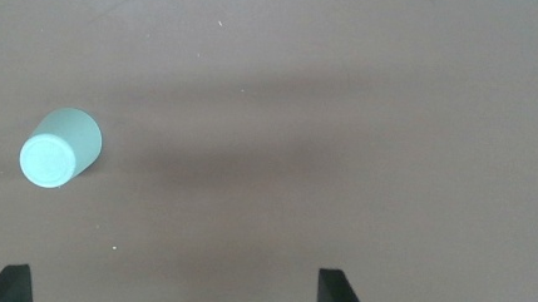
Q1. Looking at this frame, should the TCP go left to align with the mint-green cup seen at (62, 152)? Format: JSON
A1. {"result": true}

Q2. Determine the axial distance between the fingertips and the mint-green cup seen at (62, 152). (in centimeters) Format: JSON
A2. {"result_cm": 31.6}

